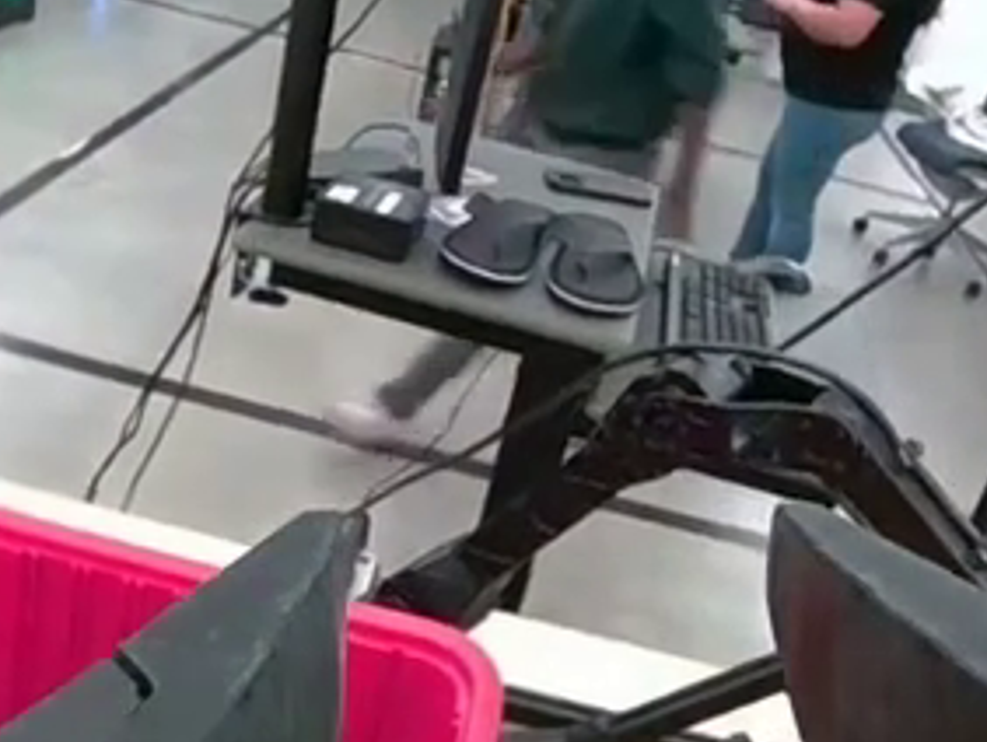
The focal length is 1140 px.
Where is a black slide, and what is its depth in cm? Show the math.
Location: (593, 267)
Opposite edges: (555, 261), (642, 269)
Size in the image = √((642 - 555)² + (269 - 261)²) = 87 px
Physical size ≈ 10.7 cm
Distance from the camera = focal length · physical size / size in the image = 1140 · 10.7 / 87 = 140.2 cm
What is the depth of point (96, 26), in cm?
514.1
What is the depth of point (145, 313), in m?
3.039
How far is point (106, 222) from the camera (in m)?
3.441
